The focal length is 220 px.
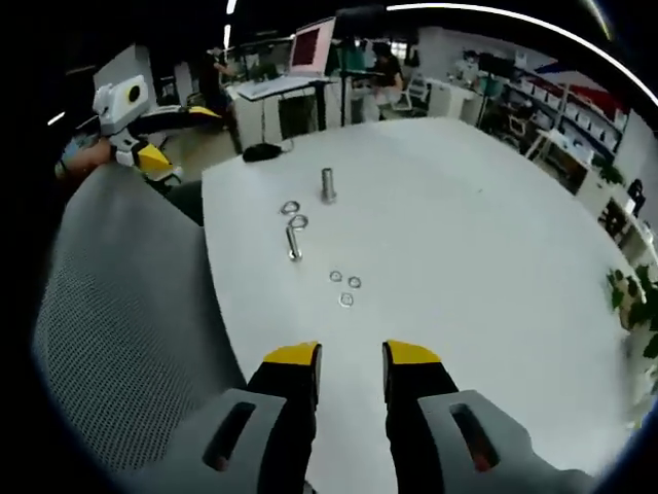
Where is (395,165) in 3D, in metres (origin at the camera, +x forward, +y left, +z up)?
(0.499, -0.124, 0.198)

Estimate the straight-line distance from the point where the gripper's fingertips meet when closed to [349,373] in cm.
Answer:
11.9

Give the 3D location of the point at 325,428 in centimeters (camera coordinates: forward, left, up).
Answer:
(16.7, 2.1, -19.2)

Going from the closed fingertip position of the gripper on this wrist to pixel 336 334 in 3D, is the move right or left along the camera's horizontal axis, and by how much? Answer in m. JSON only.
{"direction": "left", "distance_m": 0.021}

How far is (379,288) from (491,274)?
7.57 inches

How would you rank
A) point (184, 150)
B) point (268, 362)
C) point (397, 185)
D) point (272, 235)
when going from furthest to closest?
point (184, 150) > point (397, 185) > point (272, 235) > point (268, 362)

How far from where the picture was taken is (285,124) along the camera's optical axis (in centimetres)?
202.0

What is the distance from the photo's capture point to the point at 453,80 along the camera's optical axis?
10.469 ft

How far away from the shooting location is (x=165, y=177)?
791 mm

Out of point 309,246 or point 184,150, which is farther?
point 184,150

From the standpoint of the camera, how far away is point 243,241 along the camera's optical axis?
0.34 m

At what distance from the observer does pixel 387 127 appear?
0.69 m

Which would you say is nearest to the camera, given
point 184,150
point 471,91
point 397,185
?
point 397,185

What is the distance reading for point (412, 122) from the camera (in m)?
0.76

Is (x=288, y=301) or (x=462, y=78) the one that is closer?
(x=288, y=301)

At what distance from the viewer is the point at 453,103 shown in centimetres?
249.5

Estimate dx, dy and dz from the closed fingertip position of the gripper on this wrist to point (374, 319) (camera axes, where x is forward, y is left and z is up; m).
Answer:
(0.125, -0.025, -0.035)

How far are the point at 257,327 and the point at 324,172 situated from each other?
0.26 metres

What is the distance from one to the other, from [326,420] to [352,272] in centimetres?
19.6

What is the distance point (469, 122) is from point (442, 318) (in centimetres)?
400.8

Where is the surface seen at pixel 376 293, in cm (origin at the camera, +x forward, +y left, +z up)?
(27.6, -4.2, -6.3)

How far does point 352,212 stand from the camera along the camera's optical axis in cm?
38.0

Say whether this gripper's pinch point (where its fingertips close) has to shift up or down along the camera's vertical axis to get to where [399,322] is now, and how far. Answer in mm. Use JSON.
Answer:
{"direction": "down", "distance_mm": 39}

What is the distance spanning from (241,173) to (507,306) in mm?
625

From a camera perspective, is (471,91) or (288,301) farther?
(471,91)

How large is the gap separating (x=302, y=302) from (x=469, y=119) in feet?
13.38

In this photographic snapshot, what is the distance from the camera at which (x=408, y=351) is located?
0.09 metres
